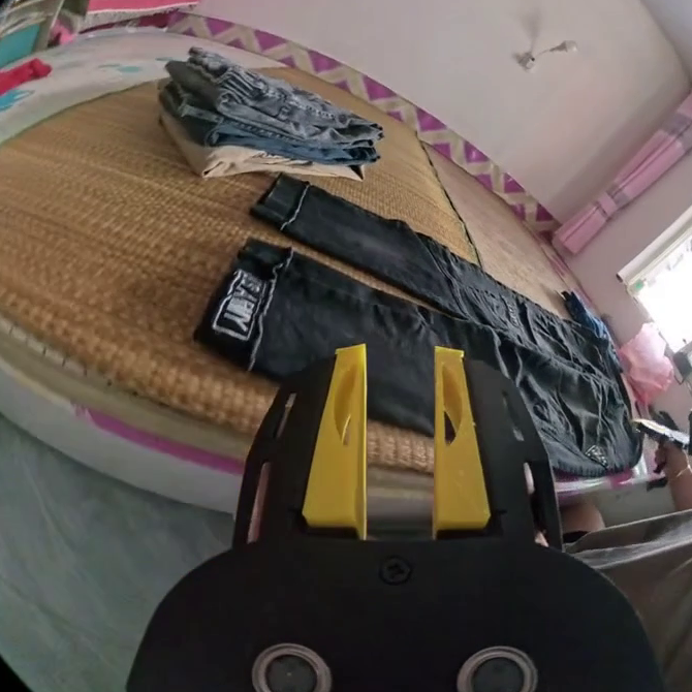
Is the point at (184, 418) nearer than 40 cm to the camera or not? Yes.
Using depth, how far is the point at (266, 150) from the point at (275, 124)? 6.2 cm.
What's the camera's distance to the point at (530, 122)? 205.8 cm.
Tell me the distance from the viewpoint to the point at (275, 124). 53.0 cm.
